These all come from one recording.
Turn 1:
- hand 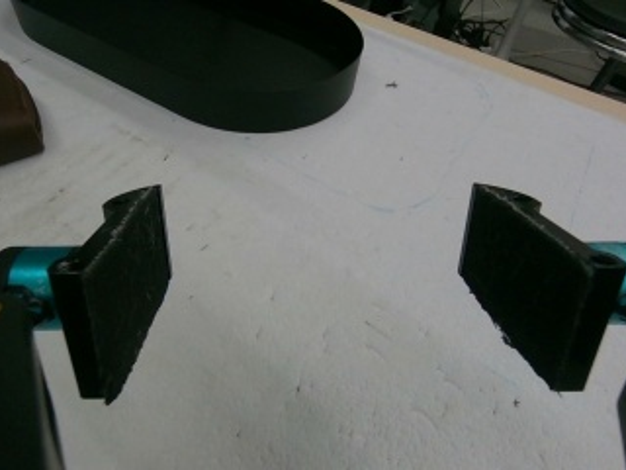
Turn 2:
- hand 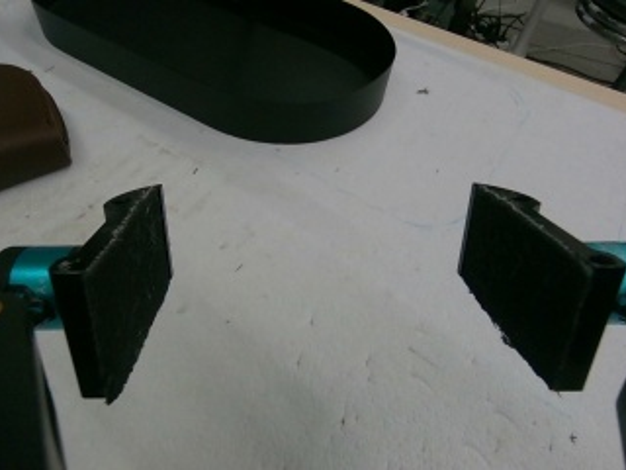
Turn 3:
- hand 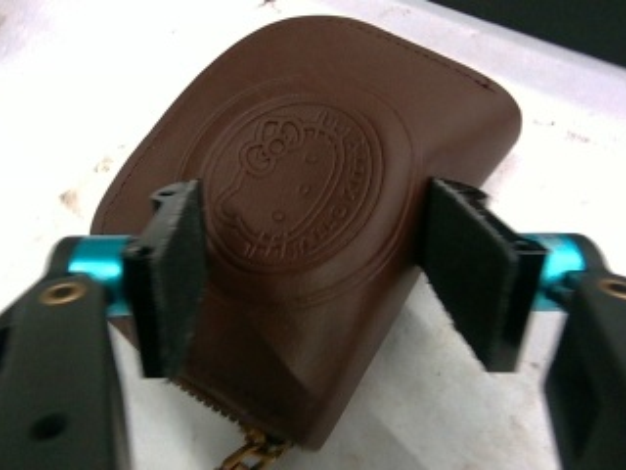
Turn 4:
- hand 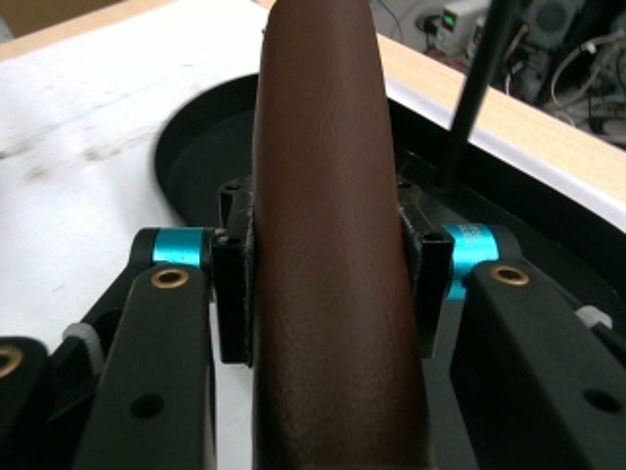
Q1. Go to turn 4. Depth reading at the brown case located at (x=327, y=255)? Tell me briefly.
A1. It's 8.6 centimetres away.

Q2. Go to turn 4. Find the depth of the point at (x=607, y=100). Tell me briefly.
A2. Maybe 139.4 centimetres.

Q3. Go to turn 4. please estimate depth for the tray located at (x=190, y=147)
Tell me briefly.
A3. It's about 28.8 centimetres away.

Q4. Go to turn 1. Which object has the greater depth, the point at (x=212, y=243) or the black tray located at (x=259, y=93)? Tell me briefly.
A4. The black tray located at (x=259, y=93), I'd say.

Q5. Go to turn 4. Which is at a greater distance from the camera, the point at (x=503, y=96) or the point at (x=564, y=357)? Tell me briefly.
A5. The point at (x=503, y=96).

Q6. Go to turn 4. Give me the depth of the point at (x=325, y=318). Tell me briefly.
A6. 8.1 centimetres or so.

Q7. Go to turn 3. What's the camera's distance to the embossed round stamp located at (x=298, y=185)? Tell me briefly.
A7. The depth is 9.0 centimetres.

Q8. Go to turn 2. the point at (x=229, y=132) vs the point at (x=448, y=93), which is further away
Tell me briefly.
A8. The point at (x=448, y=93) is the more distant one.

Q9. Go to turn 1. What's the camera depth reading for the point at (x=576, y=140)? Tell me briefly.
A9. Maybe 30.2 centimetres.

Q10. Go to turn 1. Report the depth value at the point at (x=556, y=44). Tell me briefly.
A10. 192.3 centimetres, roughly.

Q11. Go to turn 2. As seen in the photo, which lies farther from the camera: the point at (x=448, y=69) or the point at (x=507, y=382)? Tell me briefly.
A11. The point at (x=448, y=69) lies farther out.

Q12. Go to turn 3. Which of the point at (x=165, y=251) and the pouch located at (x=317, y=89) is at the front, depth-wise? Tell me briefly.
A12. The point at (x=165, y=251), it seems.

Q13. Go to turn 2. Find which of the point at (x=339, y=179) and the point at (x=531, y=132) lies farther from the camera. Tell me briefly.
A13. Farther: the point at (x=531, y=132)

